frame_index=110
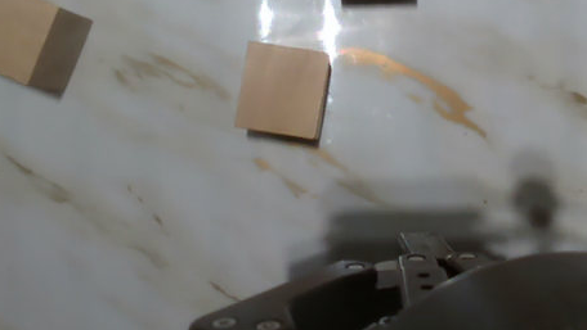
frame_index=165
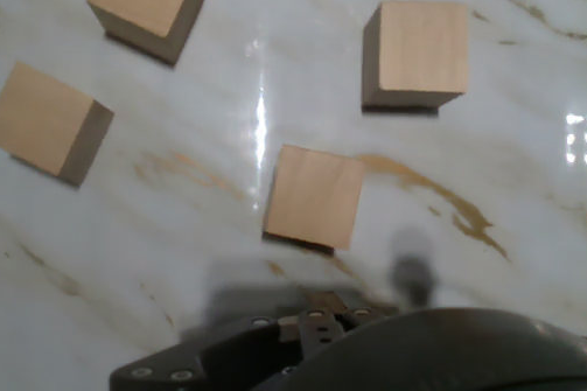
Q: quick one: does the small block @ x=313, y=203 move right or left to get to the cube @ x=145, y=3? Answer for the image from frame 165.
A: left
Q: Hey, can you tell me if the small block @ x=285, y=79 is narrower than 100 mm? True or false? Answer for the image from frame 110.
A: True
